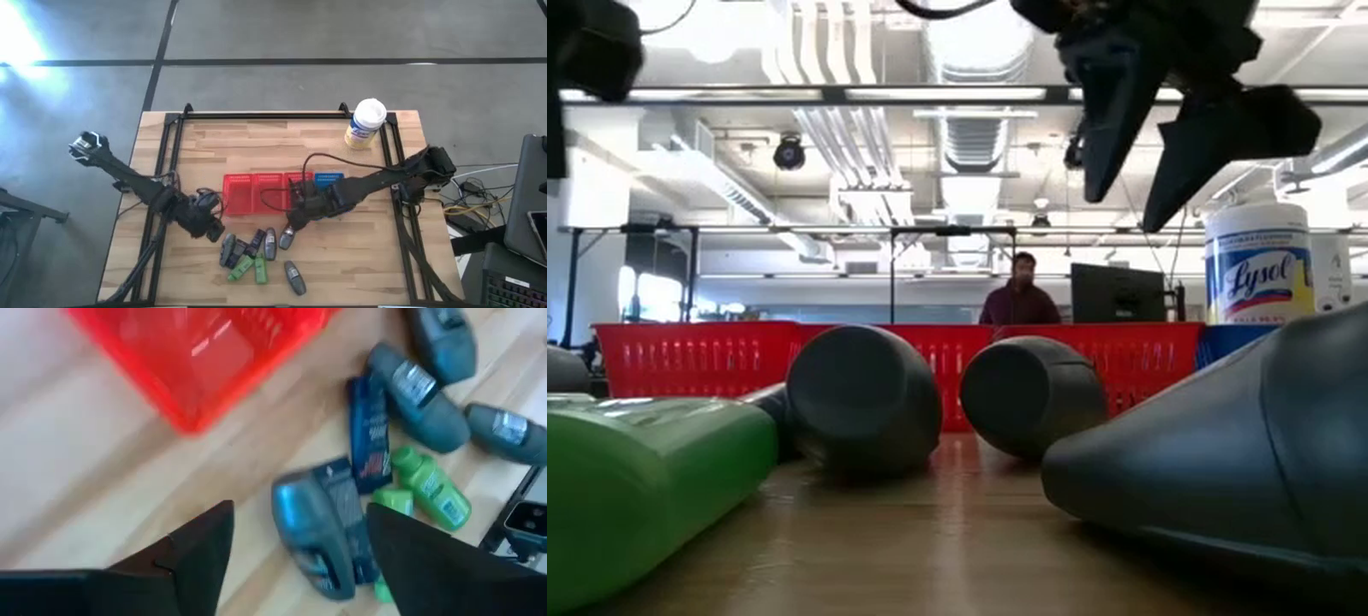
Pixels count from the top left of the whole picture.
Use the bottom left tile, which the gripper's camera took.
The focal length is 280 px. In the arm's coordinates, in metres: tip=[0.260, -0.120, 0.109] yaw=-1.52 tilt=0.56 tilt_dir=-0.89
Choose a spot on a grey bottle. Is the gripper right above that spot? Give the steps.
Grey bottle: at (311, 532)
Spot straight below the gripper: (223, 485)
Offset right in the image ≈ 0.055 m
Offset up in the image ≈ -0.033 m
Image right, in the arm's axes = (cos(yaw), sin(yaw)) = (cos(-1.52), sin(-1.52)) = (0.051, -0.999)
Image up, in the arm's axes = (-sin(yaw), cos(yaw)) = (0.999, 0.051)
Move = offset right * image right + offset up * image up = 0.055 * (0.051, -0.999) + (-0.033) * (0.999, 0.051) = (-0.030, -0.057) m
Target = tip + move = (0.260, -0.120) + (-0.030, -0.057) = (0.230, -0.177) m
Length of the move = sqrt((-0.030)^2 + (-0.057)^2) = 0.064 m
Lined up (within 0.02 m)? 0.064 >= 0.02, so no
